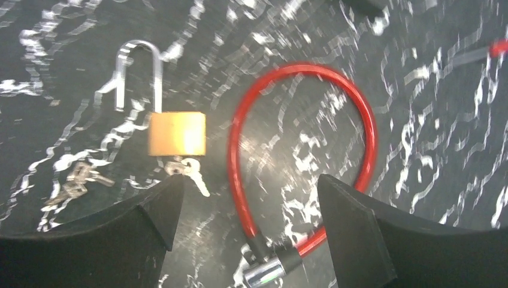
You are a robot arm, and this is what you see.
Query: Left of the end effector or right of it, where's the screwdriver?
Result: right
Query: Please report the left/right offset of the brass padlock from the gripper. Give it in m. Round it.
Result: left by 0.07
Query: After going 0.2 metres forward, am I still short of the brass padlock?
Result: nope
Query: How much more must the gripper move forward for its fingers to be level with the screwdriver (m)? Round it. Just the number.
Result: 0.21
